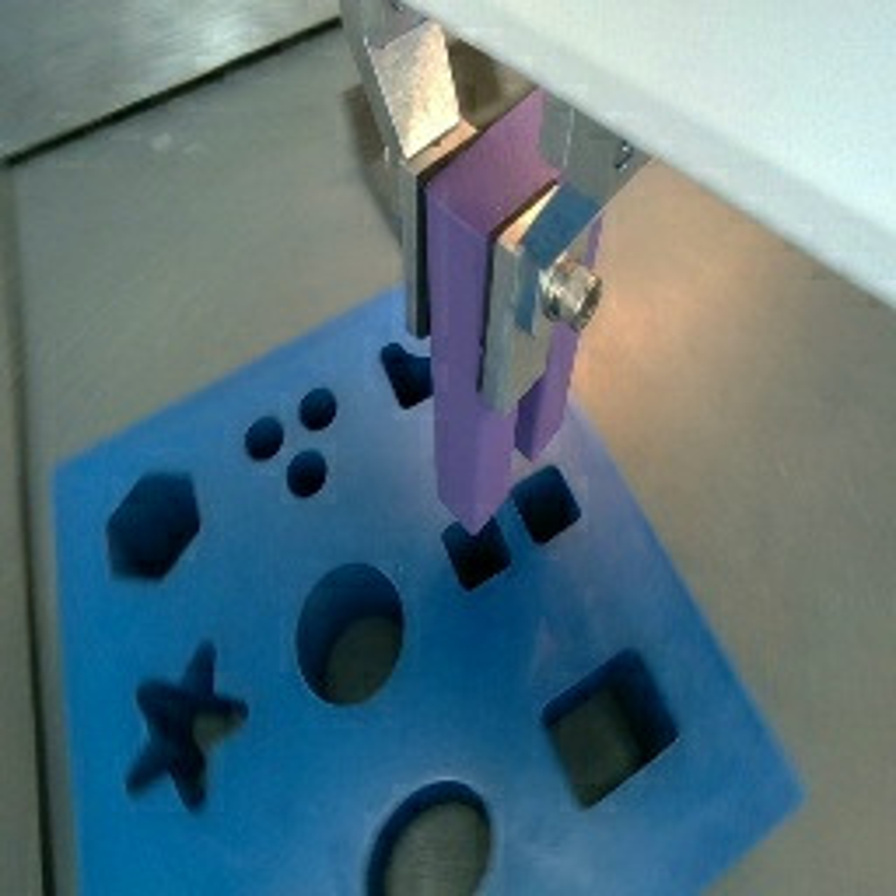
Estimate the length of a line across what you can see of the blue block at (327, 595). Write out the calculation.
True span ≈ 25.4 cm
Edge pixels: (61, 595), (687, 595)
Apparent span = 687 - 61 = 626 px
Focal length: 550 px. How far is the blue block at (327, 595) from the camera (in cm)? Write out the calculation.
Distance = focal length * true span / apparent span = 550 * 25.4 / 626 = 22.3 cm
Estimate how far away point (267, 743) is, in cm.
19.9
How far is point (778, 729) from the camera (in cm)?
23.6
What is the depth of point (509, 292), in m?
0.119
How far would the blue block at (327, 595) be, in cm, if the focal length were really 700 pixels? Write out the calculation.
Distance = focal length * true span / apparent span = 700 * 25.4 / 626 = 28.4 cm
